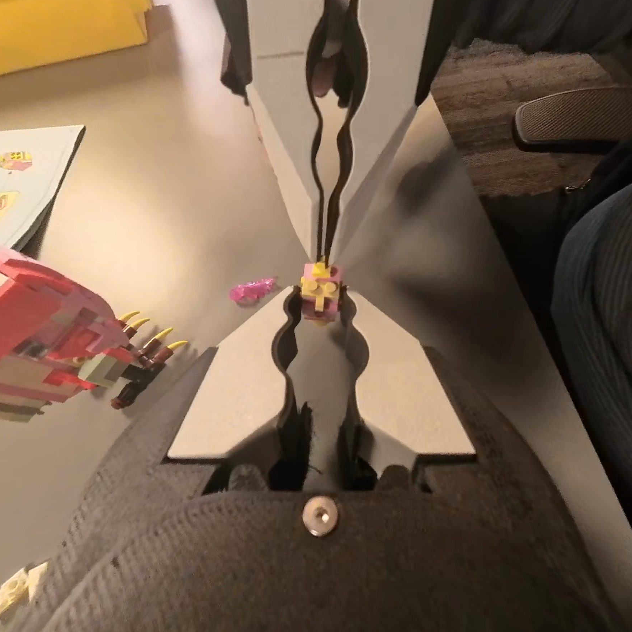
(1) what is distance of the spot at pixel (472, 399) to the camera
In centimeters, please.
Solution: 7.5 centimeters
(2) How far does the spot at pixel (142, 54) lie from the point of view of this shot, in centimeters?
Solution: 30.7 centimeters
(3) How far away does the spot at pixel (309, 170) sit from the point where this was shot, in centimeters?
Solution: 10.6 centimeters
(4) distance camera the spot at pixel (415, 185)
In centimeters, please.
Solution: 21.0 centimeters
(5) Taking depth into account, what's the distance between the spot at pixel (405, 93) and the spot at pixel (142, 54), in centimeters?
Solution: 35.0 centimeters
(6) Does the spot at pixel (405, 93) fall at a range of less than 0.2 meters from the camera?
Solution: Yes
